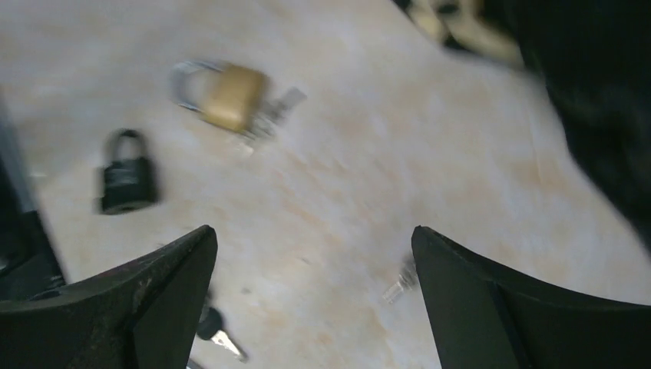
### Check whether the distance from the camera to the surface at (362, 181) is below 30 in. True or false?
true

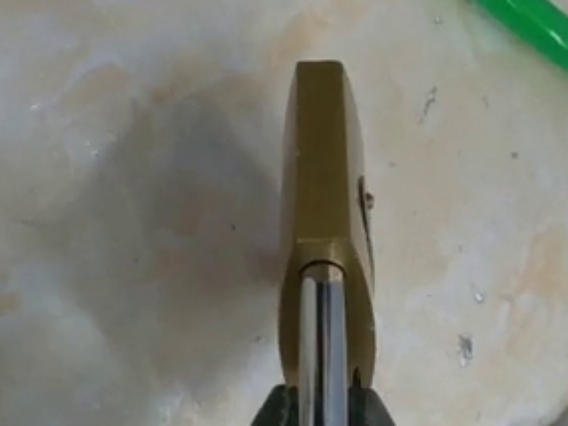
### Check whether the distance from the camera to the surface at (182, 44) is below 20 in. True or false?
true

